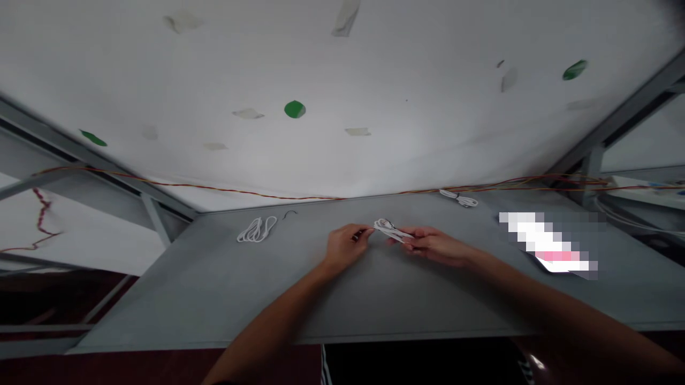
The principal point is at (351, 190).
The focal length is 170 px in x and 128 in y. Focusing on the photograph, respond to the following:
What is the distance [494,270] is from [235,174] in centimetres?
65.1

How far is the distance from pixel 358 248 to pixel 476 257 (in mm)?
194

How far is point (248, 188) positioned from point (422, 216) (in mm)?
515

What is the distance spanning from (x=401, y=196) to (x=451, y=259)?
0.279m

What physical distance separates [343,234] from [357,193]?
0.793ft

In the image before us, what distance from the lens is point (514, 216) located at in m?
0.527

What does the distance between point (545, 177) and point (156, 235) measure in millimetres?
1212

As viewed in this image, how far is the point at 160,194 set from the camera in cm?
50.8

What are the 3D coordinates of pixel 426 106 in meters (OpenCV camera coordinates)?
(0.167, -0.250, 0.383)

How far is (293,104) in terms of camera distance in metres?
0.314

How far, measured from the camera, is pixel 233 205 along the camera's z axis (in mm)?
562

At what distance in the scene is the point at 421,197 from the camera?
1.708 ft

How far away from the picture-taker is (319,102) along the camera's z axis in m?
0.418

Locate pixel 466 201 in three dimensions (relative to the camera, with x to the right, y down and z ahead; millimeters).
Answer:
(314, 40, 472)

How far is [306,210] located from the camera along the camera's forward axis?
53.9 cm

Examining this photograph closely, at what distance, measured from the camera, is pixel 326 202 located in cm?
56.0

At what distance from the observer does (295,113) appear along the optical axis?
32.3 cm

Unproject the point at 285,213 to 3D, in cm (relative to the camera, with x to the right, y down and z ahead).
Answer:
(-20.8, 9.7, 53.6)
